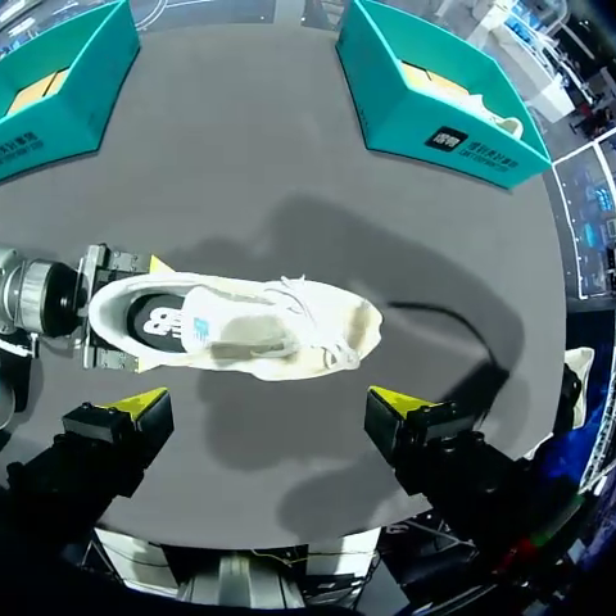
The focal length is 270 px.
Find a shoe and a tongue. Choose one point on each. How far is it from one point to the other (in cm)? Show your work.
Shoe: at (284, 330), depth ≈ 24.3 cm
Tongue: at (213, 317), depth ≈ 23.0 cm
Gap in the image plane ≈ 6.2 cm
Depth gap = 24.3 - 23.0 = 1.3 cm
Distance = √(gap in the image plane² + depth gap²) = √(6.2² + 1.3²) = 6.3 cm
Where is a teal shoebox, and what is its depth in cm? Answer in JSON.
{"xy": [412, 122], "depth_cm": 26.6}
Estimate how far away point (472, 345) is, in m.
0.338
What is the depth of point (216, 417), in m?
0.300
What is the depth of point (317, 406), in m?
0.311
